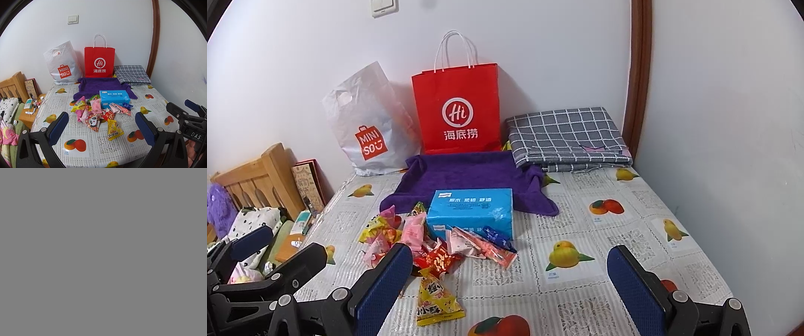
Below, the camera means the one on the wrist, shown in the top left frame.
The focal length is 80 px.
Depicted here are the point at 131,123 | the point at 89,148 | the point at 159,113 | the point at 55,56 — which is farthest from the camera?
the point at 55,56

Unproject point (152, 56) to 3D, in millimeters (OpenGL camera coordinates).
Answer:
(543, 362, -679)

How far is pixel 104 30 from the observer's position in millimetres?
521

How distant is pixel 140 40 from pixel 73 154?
94.9 cm

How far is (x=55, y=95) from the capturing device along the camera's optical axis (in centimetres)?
45.8

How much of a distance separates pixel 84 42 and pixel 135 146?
0.738m

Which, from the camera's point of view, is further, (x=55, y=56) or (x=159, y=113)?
(x=55, y=56)

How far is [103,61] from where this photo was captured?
572 mm

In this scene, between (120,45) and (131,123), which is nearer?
(131,123)

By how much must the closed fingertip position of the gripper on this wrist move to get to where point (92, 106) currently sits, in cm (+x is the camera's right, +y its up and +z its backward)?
(-4.2, -4.3, -22.8)

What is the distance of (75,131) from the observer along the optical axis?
0.280m

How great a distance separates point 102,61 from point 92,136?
497 mm

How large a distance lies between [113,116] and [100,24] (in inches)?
26.17

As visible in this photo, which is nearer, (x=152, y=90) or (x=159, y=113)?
(x=159, y=113)

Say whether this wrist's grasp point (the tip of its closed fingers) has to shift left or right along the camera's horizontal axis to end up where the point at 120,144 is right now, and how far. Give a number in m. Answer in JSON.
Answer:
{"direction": "right", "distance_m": 0.068}

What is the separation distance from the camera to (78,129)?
11.45 inches

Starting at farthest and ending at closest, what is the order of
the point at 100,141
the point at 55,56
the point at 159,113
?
the point at 55,56, the point at 159,113, the point at 100,141

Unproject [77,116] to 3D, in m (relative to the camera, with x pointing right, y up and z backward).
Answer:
(-0.108, -0.118, -0.330)

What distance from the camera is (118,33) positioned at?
0.548 m

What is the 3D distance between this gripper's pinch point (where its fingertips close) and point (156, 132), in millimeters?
91

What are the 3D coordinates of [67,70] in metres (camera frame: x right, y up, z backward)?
(-0.250, 0.136, -0.530)

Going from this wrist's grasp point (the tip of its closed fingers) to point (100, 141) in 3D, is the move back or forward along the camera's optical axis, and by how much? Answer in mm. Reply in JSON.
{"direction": "forward", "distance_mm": 126}

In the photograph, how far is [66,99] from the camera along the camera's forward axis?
0.446m

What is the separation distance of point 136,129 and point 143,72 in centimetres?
61.5

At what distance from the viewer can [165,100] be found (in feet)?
1.503

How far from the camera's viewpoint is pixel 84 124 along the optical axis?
1.020 ft

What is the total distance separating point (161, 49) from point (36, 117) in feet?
3.712
